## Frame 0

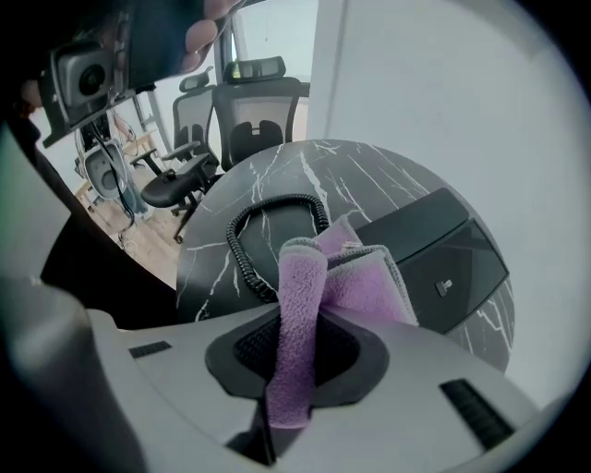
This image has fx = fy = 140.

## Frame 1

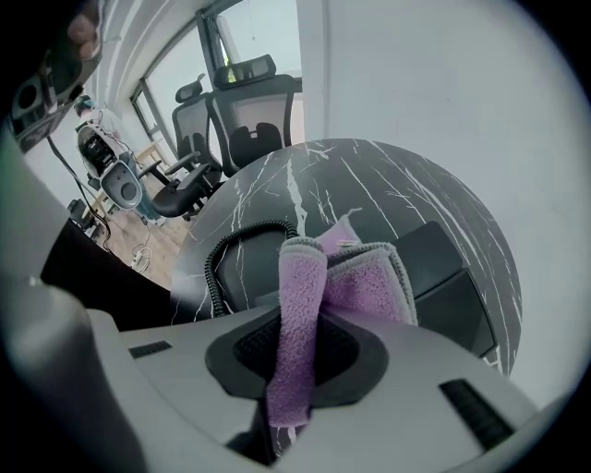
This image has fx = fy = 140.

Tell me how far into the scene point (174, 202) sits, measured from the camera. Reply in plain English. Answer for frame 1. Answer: Around 27.1 in.
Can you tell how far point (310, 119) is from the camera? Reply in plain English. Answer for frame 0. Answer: Roughly 24.6 in from the viewpoint.
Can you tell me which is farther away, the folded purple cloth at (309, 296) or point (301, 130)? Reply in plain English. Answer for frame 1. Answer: Looks like point (301, 130).
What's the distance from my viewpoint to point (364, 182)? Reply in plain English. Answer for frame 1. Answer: It's 10.8 in away.
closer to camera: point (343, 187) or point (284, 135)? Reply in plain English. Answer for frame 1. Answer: Point (343, 187).
